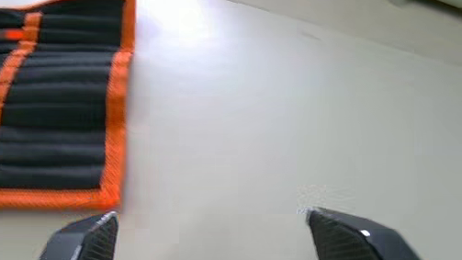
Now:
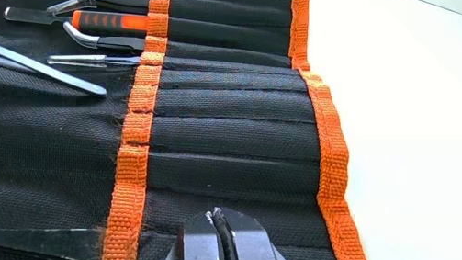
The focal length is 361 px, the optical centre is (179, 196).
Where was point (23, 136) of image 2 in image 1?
out of view
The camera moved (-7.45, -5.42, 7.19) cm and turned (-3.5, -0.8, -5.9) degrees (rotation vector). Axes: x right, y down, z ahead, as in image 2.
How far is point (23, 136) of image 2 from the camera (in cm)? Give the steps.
Same point in image 1: out of view, so can't triangulate
Estimated depth: about 12.0 cm
